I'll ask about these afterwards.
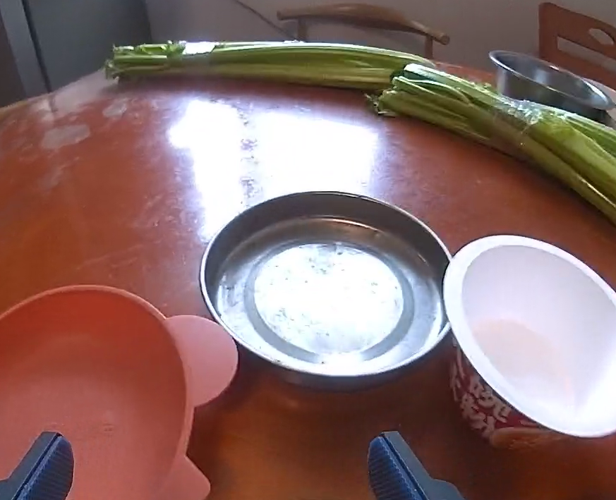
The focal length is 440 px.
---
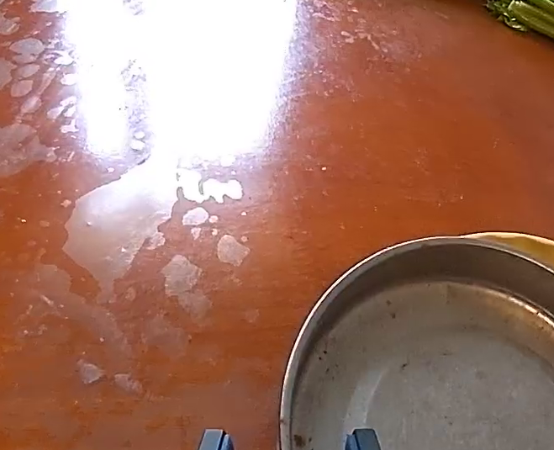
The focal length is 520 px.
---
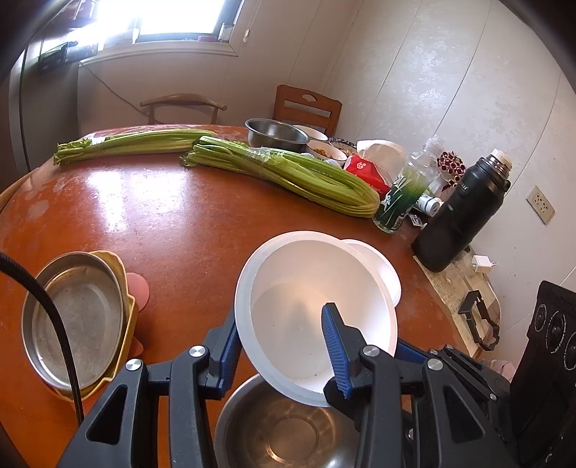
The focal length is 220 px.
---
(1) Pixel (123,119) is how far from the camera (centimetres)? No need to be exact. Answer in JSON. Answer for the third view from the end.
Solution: {"estimate_cm": 43}
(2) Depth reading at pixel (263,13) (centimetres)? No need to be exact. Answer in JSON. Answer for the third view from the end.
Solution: {"estimate_cm": 121}
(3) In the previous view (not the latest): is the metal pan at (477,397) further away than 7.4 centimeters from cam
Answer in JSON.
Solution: {"estimate": true}
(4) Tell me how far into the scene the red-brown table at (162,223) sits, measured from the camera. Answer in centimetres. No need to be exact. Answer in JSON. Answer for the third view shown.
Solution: {"estimate_cm": 28}
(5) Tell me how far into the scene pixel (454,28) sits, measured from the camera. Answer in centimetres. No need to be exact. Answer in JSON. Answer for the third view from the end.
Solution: {"estimate_cm": 117}
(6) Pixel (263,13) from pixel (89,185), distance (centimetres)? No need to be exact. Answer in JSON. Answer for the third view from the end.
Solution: {"estimate_cm": 112}
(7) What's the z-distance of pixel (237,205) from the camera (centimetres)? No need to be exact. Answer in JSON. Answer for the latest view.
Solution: {"estimate_cm": 35}
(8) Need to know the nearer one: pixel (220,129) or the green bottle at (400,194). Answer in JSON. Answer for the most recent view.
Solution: {"estimate": "green bottle at (400,194)"}
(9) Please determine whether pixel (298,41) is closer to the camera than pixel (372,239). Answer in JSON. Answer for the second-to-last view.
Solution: {"estimate": false}
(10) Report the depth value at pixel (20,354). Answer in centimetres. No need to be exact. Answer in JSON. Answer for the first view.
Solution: {"estimate_cm": 18}
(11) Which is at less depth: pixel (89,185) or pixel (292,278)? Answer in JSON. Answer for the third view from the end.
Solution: {"estimate": "pixel (292,278)"}
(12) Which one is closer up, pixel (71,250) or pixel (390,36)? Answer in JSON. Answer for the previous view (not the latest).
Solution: {"estimate": "pixel (71,250)"}
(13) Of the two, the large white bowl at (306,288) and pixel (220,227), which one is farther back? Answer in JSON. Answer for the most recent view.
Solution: {"estimate": "pixel (220,227)"}
